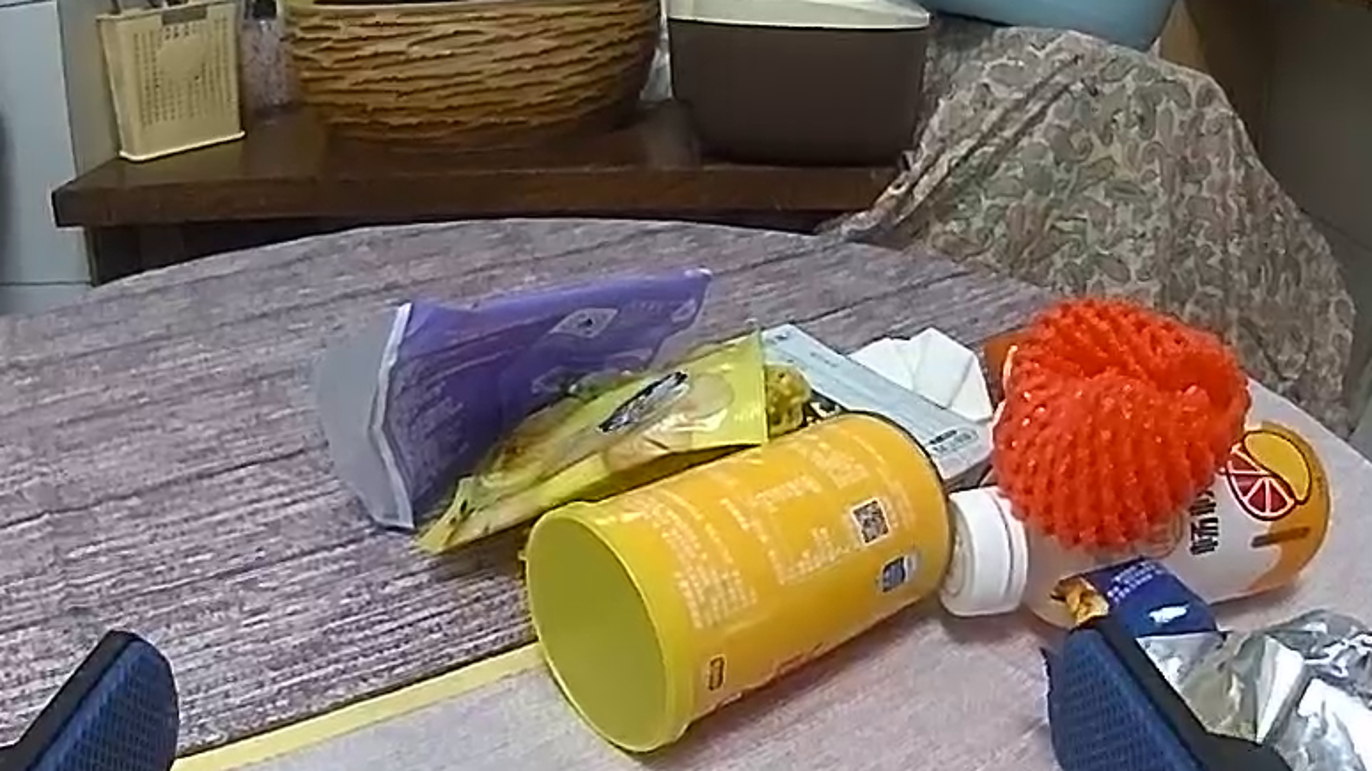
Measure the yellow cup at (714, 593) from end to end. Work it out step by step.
Physical size: about 12.3 cm
Edge pixels: (543, 649), (947, 517)
Size in pixels = sqrt((947 - 543)^2 + (649 - 517)^2) = 425 px
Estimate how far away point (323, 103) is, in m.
1.00
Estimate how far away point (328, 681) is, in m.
0.31
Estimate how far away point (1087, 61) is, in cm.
89.0
